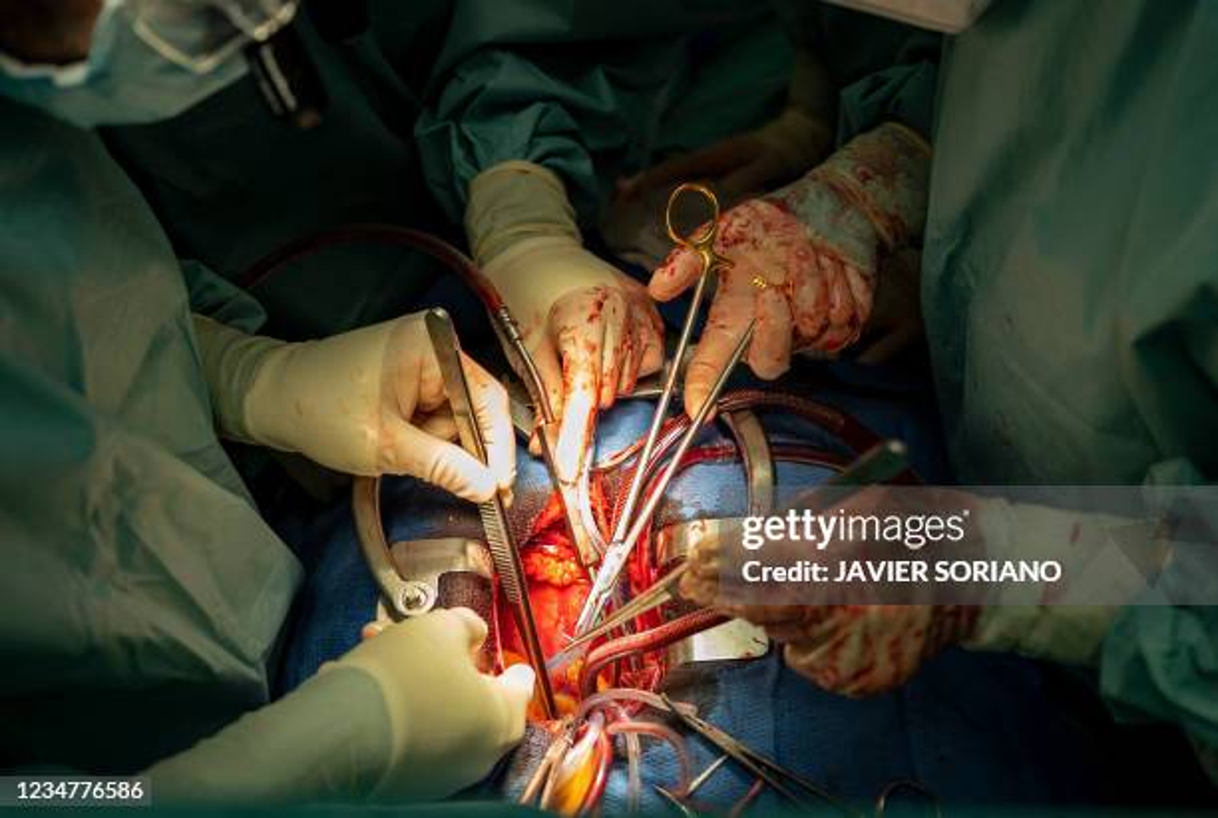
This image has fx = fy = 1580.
Looking at this picture, how long is the metal forceps at (635, 490)?
Options: 14.1 cm | 23.1 cm
-> 23.1 cm
Measure the straight-line distance from the metal forceps at (635, 490) to the red tubing at (643, 643).
Options: 8.9 cm | 16.9 cm
-> 8.9 cm
